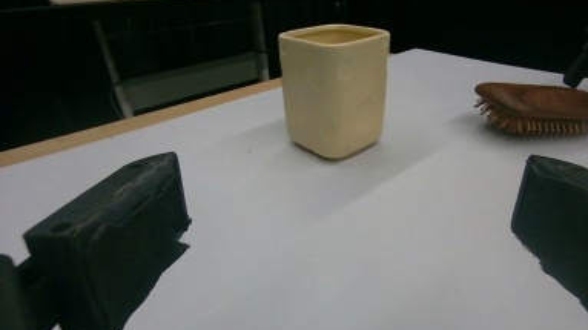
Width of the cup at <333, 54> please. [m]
About 0.097m.
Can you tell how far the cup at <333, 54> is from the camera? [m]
Roughly 0.265m from the viewpoint.
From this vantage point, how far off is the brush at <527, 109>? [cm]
The camera is 33.3cm from the brush at <527, 109>.
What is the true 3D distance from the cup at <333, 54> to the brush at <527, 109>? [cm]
The distance is about 21.0cm.
